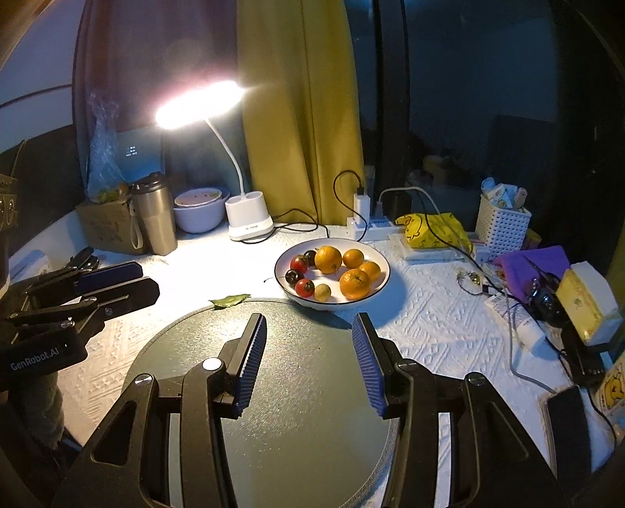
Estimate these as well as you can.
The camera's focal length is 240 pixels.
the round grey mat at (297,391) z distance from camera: 221 mm.
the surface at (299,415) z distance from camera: 197 mm.
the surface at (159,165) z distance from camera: 509 mm.
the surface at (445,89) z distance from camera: 400 mm.
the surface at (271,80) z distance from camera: 369 mm.
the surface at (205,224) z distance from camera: 522 mm.
